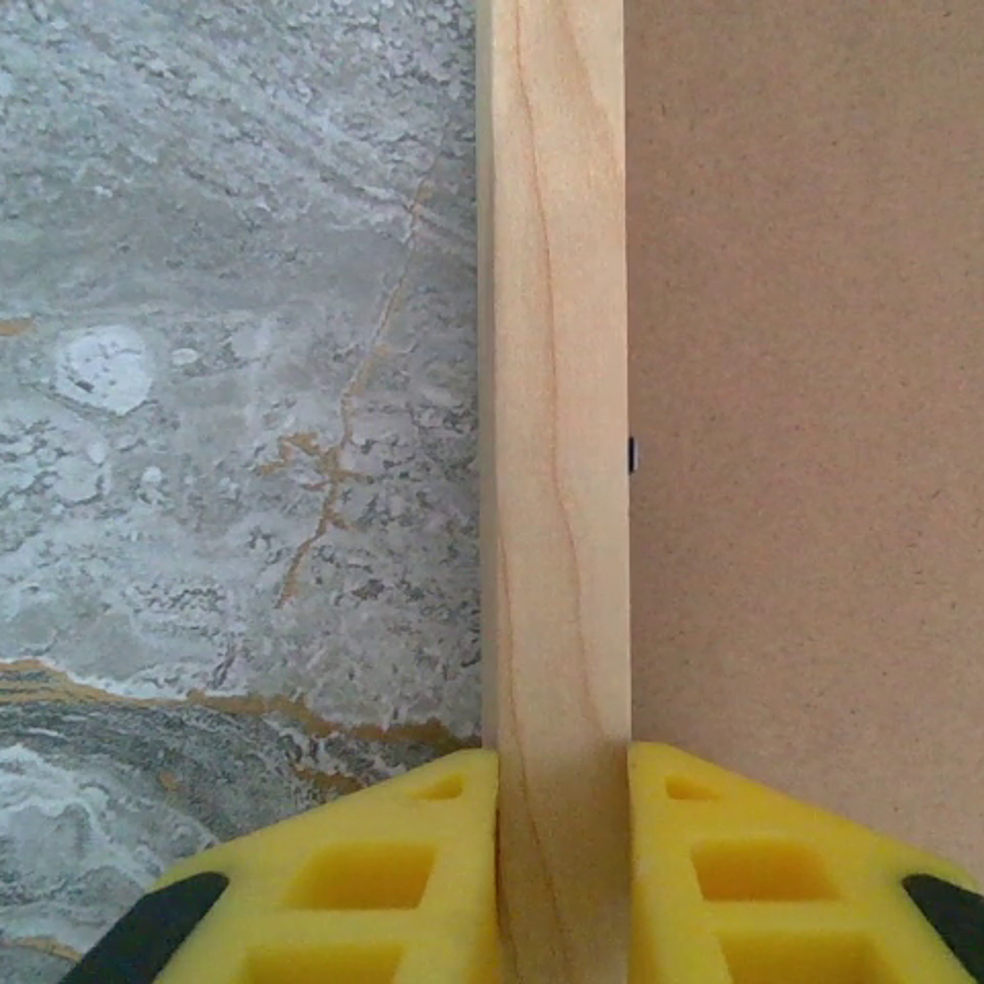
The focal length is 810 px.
<question>Is the brown board at pixel (913,216) on the left or right of the gripper as seen in the photo?</question>
<answer>right</answer>
<question>How should the TCP move vertically in its camera image, up or down, to point straight at the brown board at pixel (913,216)?</question>
<answer>up</answer>
<question>i need the depth for the brown board at pixel (913,216)</question>
<answer>11.3 centimetres</answer>
